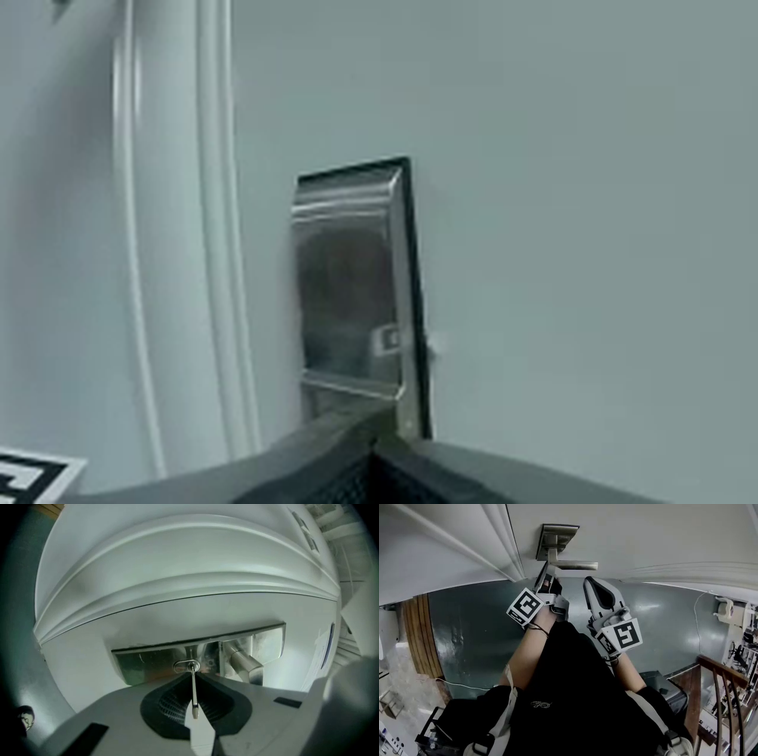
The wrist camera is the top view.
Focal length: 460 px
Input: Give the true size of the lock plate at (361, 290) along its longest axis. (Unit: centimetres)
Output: That's around 11.2 cm.
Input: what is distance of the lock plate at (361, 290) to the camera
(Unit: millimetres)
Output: It's about 214 mm away.
